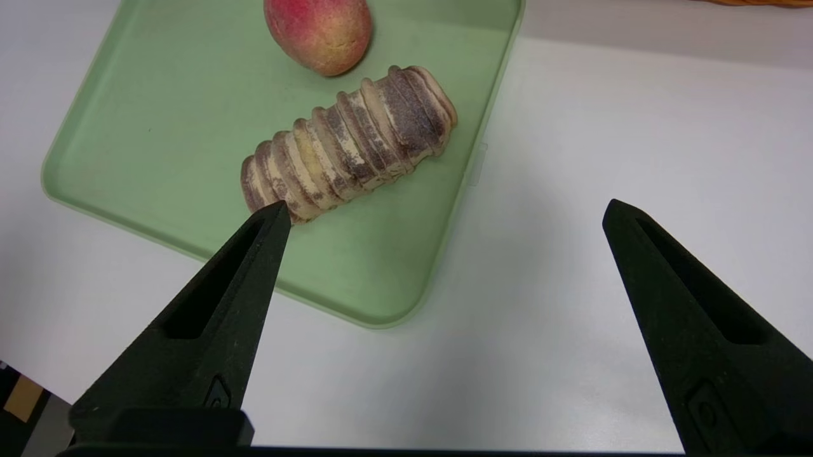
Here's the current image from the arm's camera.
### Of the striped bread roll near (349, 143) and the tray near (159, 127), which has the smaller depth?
the striped bread roll

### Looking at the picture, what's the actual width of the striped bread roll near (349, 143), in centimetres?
6.2 centimetres

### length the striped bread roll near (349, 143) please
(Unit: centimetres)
14.8 centimetres

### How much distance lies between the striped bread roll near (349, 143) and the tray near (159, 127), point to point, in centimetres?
21.1 centimetres

